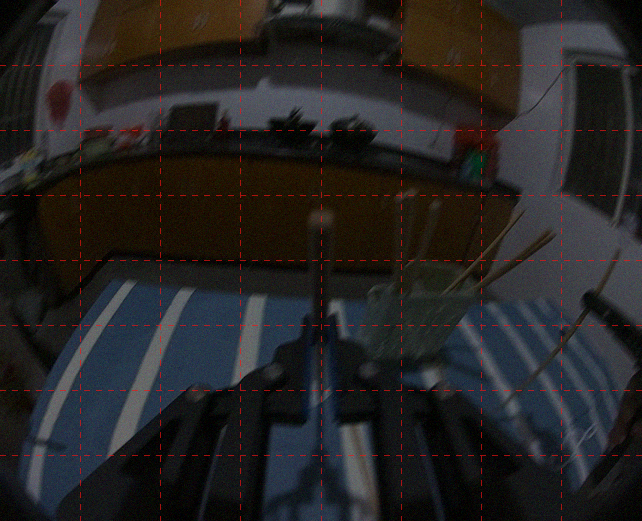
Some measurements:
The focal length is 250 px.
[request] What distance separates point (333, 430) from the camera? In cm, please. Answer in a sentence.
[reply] The camera is 23.3cm from point (333, 430).
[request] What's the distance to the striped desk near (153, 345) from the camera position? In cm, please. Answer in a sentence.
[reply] It's roughly 27.9cm from the lens.
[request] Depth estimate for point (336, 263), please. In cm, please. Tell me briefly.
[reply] 162.4cm, roughly.
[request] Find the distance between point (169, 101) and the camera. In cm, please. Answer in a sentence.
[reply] That's 139.9cm.
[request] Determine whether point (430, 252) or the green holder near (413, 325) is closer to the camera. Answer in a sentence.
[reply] The green holder near (413, 325) is closer to the camera.
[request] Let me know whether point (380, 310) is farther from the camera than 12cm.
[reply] Yes
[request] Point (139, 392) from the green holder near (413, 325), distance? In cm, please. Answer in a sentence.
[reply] My estimate is 35.2cm.
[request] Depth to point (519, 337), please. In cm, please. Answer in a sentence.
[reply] Point (519, 337) sits about 39.4cm away.
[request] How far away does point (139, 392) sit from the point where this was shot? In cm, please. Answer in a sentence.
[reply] It's roughly 21.2cm from the lens.
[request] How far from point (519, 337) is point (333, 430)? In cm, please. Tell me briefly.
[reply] ~45.5cm
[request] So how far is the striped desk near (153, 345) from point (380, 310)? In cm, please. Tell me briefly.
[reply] Roughly 31.2cm in a straight line.
